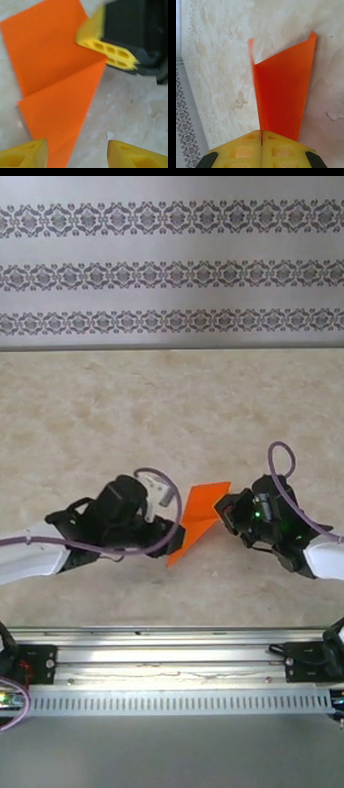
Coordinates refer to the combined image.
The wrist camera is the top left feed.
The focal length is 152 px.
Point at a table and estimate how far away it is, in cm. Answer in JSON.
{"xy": [140, 110], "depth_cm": 24.4}
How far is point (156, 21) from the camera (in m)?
0.121
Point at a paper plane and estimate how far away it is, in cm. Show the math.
Position in the image: (52, 75)
Opposite edges: (19, 105), (103, 69)
Apparent span = √((103 - 19)² + (105 - 69)²) = 91 px
True span ≈ 8.8 cm
Depth = focal length × true span / apparent span = 152 × 8.8 / 91 = 14.7 cm
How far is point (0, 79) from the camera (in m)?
0.167
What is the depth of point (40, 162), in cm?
7.8
